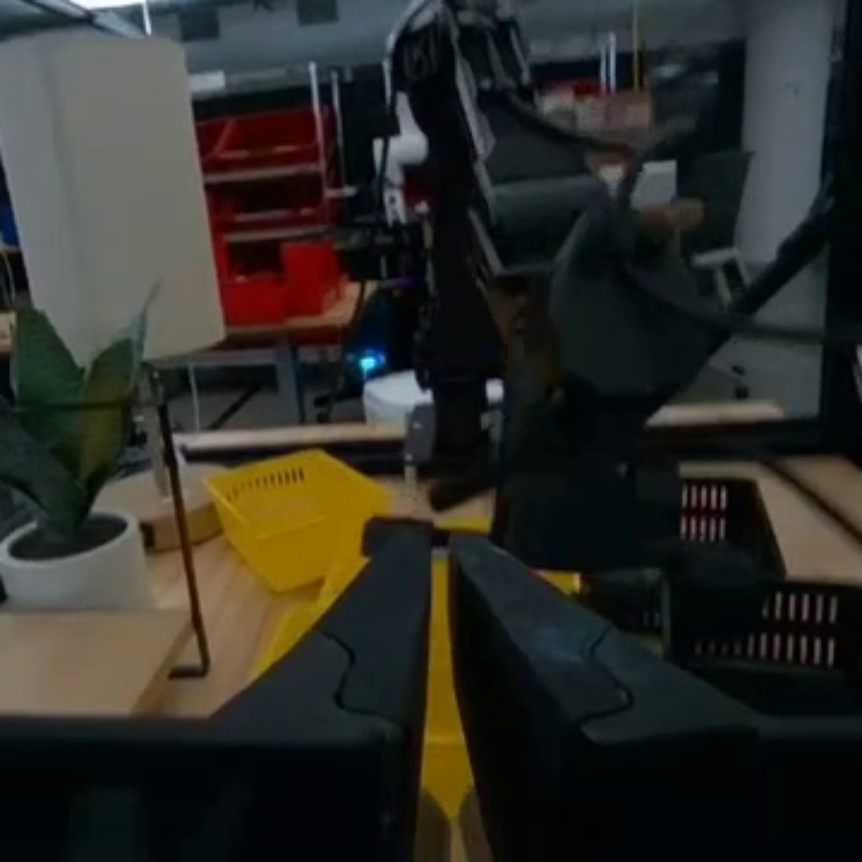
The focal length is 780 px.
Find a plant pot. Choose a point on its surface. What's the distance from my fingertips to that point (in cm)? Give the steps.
Where the fingertips would meet: pixel (451, 573), depth ≈ 11.0 cm
Plant pot: pixel (75, 563), depth ≈ 51.5 cm
Forward = object depth - fingertip depth = 51.5 - 11.0 = 40.5 cm
Right of the fingertips ≈ -21.2 cm
Down from the fingertips ≈ 6.5 cm
Distance = √(forward² + right² + down²) = √(40.5² + (-21.2)² + 6.5²) = 46.2 cm
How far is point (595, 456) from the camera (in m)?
0.334
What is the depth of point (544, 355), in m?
0.332
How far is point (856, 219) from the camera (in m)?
0.706
